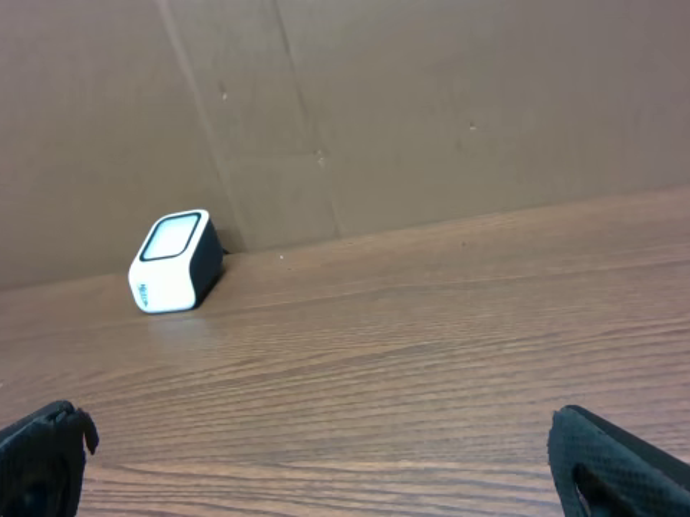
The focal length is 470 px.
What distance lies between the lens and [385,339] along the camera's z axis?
42.9 cm

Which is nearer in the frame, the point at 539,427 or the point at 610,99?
the point at 539,427

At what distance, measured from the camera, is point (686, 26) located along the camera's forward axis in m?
0.480

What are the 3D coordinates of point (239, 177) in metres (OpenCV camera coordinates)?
(-0.149, -0.114, 0.652)

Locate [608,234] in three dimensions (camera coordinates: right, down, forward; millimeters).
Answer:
(277, -25, 498)

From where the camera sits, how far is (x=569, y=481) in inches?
3.51

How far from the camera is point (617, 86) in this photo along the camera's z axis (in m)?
0.517

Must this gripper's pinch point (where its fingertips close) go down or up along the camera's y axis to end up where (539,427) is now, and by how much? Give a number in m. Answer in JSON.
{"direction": "down", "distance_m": 0.075}

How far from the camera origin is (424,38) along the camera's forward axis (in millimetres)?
528

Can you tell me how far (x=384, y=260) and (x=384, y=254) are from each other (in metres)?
0.014

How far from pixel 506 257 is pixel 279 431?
0.986ft

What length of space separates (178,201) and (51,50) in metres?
0.261

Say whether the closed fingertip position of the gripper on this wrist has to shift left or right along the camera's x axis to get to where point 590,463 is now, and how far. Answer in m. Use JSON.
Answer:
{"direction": "right", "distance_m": 0.046}

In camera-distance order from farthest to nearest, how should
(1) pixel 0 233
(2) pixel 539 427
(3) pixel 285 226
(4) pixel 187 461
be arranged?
(1) pixel 0 233 → (3) pixel 285 226 → (4) pixel 187 461 → (2) pixel 539 427

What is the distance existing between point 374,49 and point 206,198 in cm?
31.6

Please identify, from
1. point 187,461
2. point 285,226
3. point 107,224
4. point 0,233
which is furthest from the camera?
point 0,233

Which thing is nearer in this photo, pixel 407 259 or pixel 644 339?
pixel 644 339

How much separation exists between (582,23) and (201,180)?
0.506 metres

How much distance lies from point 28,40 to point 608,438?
0.789m

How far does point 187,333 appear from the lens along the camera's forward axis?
525 millimetres

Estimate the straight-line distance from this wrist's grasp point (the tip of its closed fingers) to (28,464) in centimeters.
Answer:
5.3

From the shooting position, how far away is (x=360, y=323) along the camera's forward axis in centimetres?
46.0

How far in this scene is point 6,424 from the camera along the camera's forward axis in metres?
0.450

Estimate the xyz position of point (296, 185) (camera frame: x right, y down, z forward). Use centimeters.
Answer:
(-6.7, -10.0, 64.2)

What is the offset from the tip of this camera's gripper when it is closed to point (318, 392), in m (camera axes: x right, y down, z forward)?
(-0.019, 0.077, 0.291)

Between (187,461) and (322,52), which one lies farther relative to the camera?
(322,52)

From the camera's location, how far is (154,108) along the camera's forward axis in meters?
0.627
